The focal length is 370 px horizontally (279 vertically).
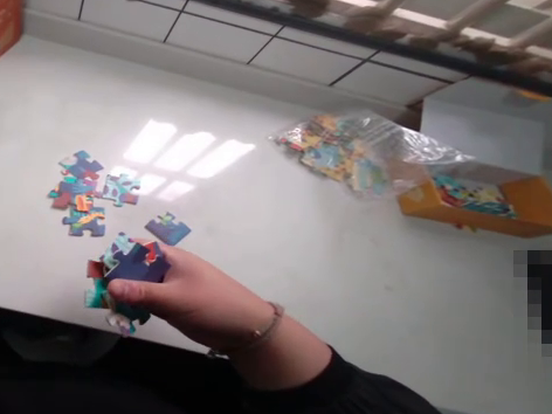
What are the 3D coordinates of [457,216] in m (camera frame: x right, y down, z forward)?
(0.242, 0.006, 0.733)

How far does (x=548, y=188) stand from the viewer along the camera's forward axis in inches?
31.67

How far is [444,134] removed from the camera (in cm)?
71.6

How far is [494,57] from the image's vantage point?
2.116 feet

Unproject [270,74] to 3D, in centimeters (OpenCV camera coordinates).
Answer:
(0.5, -29.0, 64.6)

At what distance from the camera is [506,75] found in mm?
701

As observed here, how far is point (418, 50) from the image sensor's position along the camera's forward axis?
0.62m

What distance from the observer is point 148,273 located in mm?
337

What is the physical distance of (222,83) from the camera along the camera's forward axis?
2.083 ft

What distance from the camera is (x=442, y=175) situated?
735mm

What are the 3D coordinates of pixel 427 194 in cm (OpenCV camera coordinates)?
(19.6, -3.2, 68.0)

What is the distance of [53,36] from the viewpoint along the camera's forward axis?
1.562 feet

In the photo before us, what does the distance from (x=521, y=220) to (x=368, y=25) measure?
44.9 cm
